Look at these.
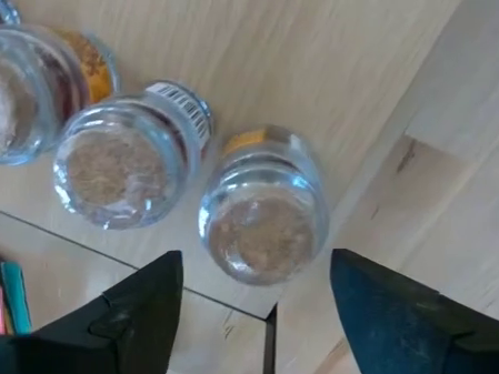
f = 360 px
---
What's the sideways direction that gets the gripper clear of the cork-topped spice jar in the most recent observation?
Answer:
right
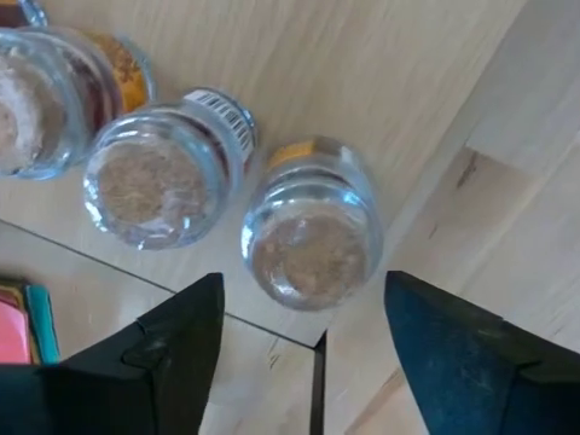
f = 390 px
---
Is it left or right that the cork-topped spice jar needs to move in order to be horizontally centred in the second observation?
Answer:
right
